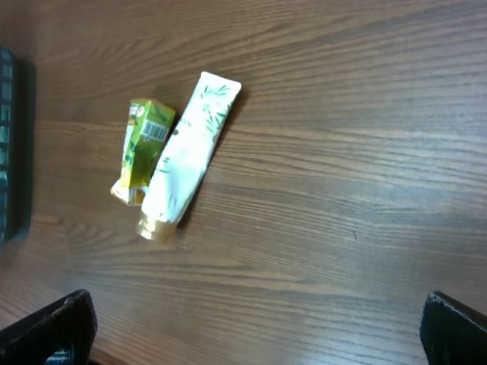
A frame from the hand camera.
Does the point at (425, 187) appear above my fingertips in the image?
yes
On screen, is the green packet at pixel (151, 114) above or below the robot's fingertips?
above
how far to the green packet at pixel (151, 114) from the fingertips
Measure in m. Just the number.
0.366
